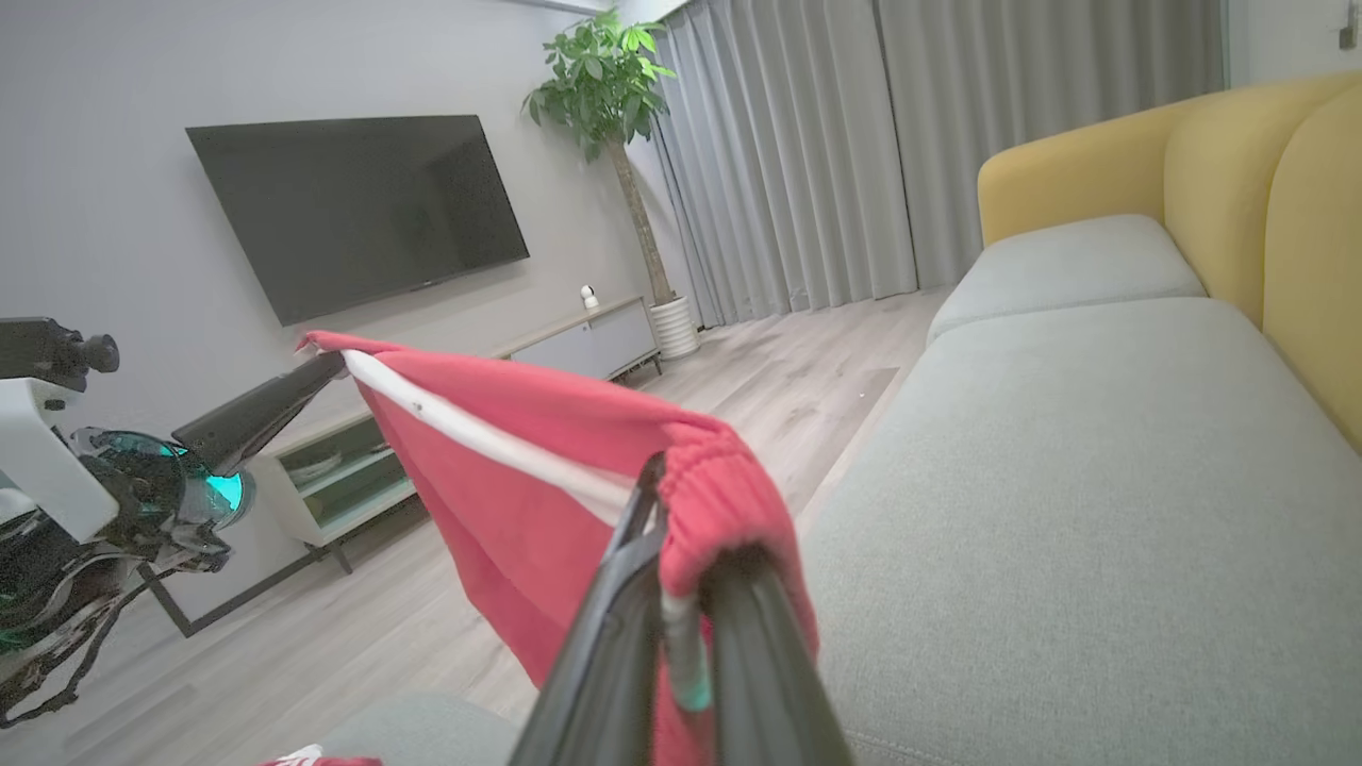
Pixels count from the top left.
Width-wise, the TV at (351, 214) comes in at 2.4 feet.
For the plant at (607, 85) versus the TV at (351, 214), the deeper object is the plant.
The TV at (351, 214) lies at a distance from the low cabinet at (575, 340) of about 3.5 feet.
Relative to the camera, the low cabinet at (575, 340) sits at a depth of 8.8 feet.
